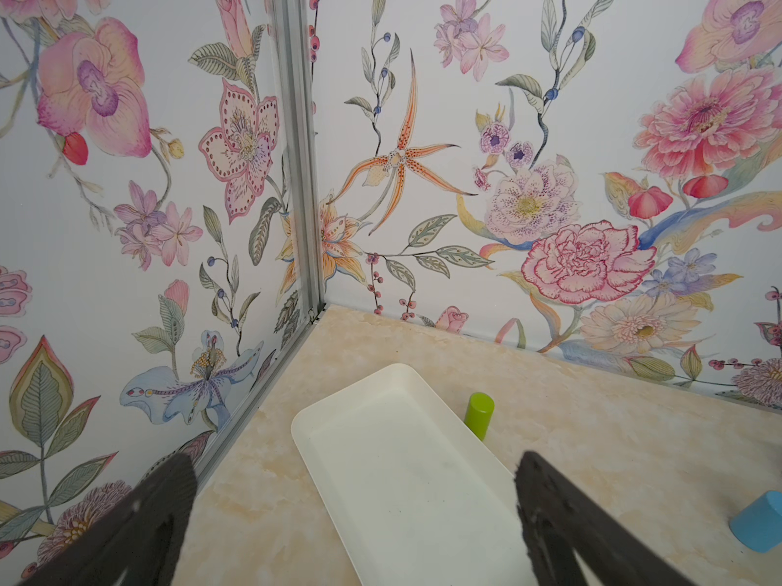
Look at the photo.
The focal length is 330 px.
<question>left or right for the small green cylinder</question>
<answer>Right.</answer>
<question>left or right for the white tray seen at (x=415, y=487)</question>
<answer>Right.</answer>
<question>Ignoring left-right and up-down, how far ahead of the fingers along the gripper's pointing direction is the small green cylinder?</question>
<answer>229 mm.</answer>
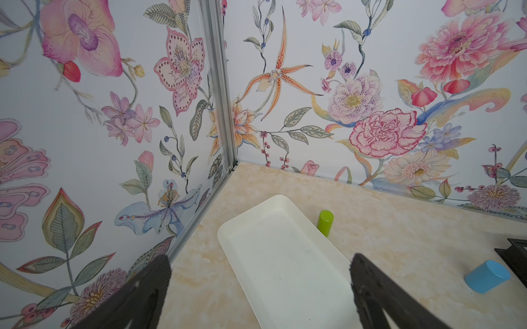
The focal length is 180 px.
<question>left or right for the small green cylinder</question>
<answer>Right.</answer>
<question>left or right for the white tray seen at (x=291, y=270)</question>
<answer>Right.</answer>
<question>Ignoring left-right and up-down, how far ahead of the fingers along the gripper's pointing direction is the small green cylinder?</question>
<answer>242 mm.</answer>
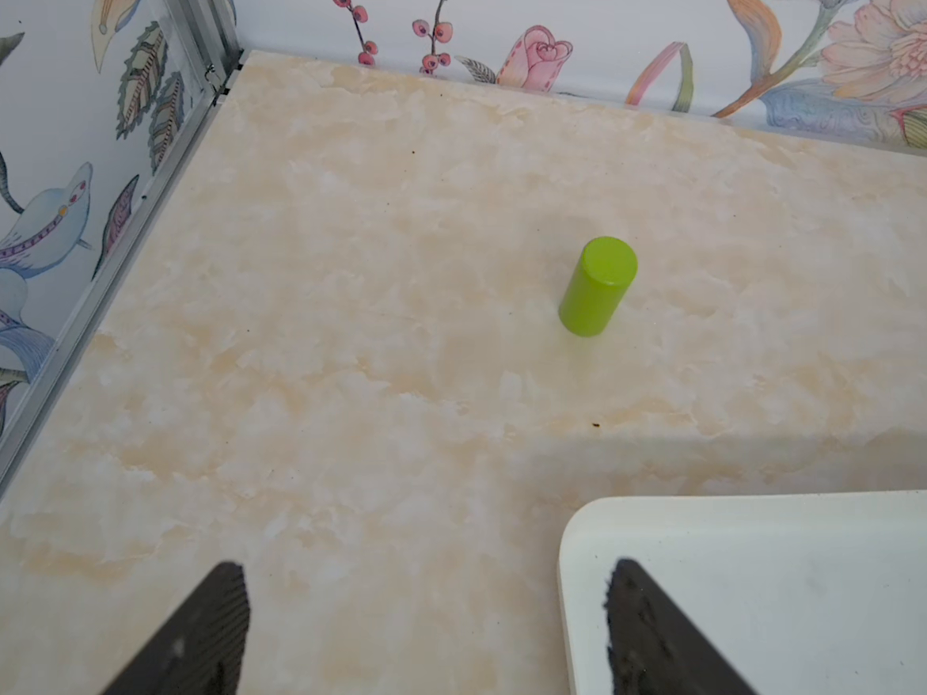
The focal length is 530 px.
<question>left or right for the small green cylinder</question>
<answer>Right.</answer>
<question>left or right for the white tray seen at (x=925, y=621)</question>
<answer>Right.</answer>
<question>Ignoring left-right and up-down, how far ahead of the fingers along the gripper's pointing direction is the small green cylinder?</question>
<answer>193 mm.</answer>
